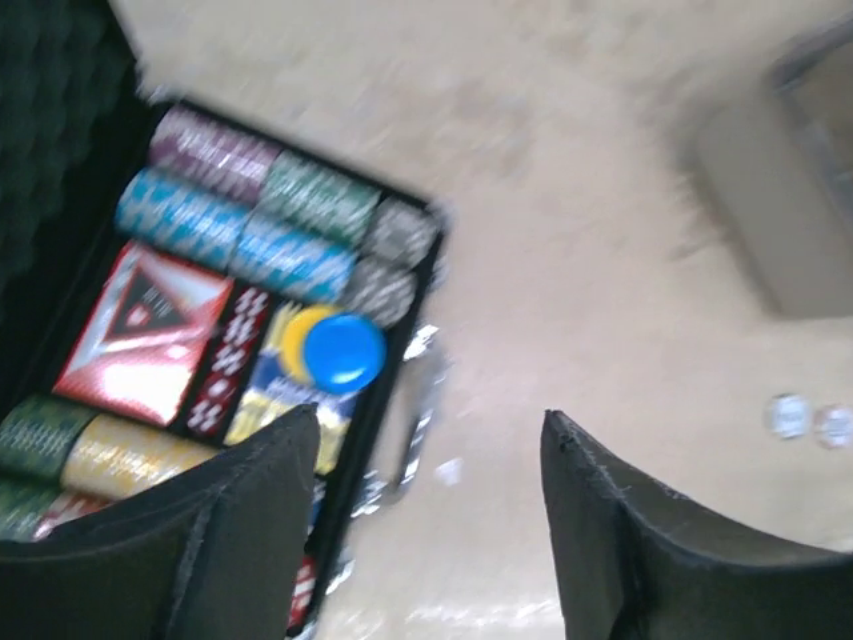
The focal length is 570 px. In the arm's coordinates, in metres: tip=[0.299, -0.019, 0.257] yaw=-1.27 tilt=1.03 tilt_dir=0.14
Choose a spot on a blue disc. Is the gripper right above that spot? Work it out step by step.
Blue disc: at (344, 347)
Going straight down, the gripper lands at: (352, 418)
Error right in the picture: about -0.007 m
Error up in the picture: about 0.044 m
Picture right, in the arm's axes = (cos(yaw), sin(yaw)) = (cos(-1.27), sin(-1.27)) = (0.296, -0.955)
Picture up, in the arm's axes = (-sin(yaw), cos(yaw)) = (0.955, 0.296)
Move = error right * picture right + error up * picture up = -0.007 * (0.296, -0.955) + 0.044 * (0.955, 0.296) = (0.040, 0.020) m
New position = tip + move = (0.299, -0.019) + (0.040, 0.020) = (0.339, 0.001) m
Length of the move = sqrt(0.040^2 + 0.020^2) = 0.045 m
Lined up (within 0.02 m)? 0.045 >= 0.02, so no
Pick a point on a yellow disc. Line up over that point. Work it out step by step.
Yellow disc: at (312, 314)
Going straight down, the gripper lands at: (352, 418)
Error right in the picture: about -0.028 m
Error up in the picture: about 0.065 m
Picture right, in the arm's axes = (cos(yaw), sin(yaw)) = (cos(-1.27), sin(-1.27)) = (0.296, -0.955)
Picture up, in the arm's axes = (-sin(yaw), cos(yaw)) = (0.955, 0.296)
Move = error right * picture right + error up * picture up = -0.028 * (0.296, -0.955) + 0.065 * (0.955, 0.296) = (0.054, 0.046) m
New position = tip + move = (0.299, -0.019) + (0.054, 0.046) = (0.353, 0.027) m
Length of the move = sqrt(0.054^2 + 0.046^2) = 0.071 m
Lined up to begin with (within 0.02 m)? 0.071 >= 0.02, so no
